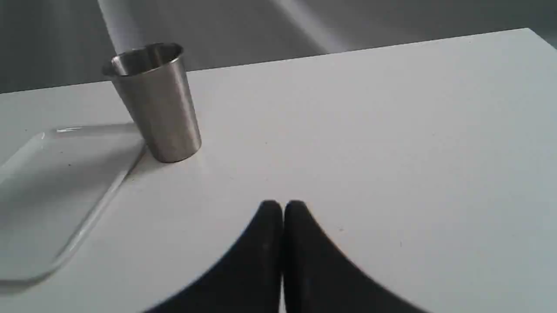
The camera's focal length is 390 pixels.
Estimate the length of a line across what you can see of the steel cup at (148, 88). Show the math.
Actual size ≈ 13.7 cm
Edge pixels: (140, 48), (163, 162)
Size in the image = √((163 − 140)² + (162 − 48)²) = 116 px
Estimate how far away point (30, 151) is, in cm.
53.3
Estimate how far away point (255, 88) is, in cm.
60.7
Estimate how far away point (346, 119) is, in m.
0.495
